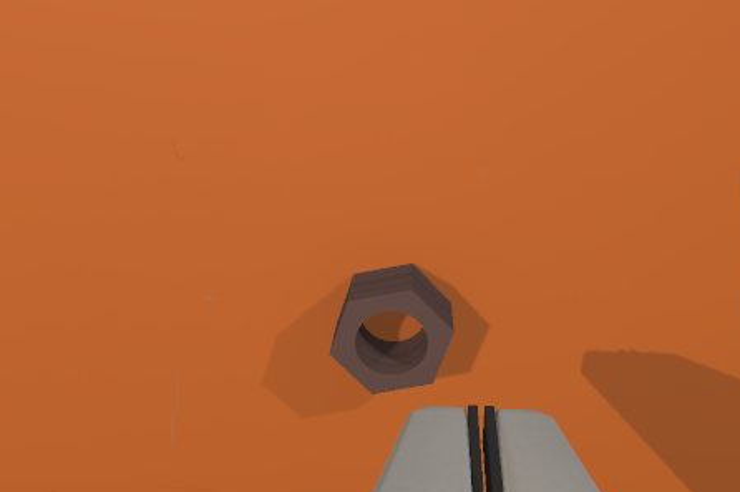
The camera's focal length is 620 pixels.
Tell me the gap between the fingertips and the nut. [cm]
~4.2 centimeters
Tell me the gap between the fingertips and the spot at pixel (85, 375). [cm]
~8.7 centimeters
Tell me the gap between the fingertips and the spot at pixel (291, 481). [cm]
~7.3 centimeters
